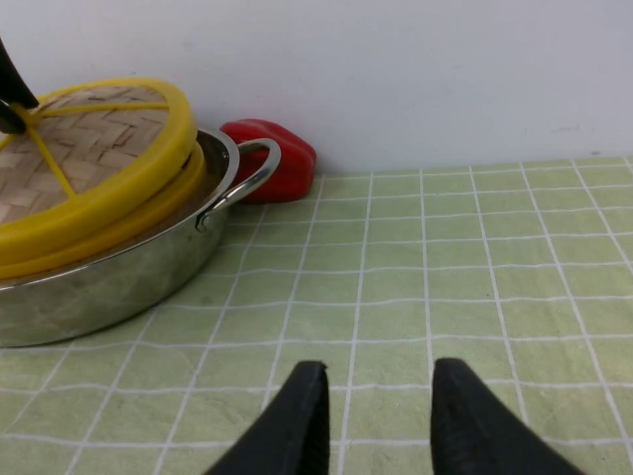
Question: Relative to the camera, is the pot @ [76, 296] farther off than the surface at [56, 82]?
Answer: no

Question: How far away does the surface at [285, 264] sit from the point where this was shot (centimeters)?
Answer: That's 47.3 centimeters.

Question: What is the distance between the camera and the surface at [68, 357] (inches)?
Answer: Looks like 16.1 inches.

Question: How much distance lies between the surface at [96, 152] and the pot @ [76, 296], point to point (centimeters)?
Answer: approx 10.6 centimeters

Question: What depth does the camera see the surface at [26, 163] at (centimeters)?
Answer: Close to 42.8 centimeters.

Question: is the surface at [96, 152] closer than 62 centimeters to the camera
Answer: yes

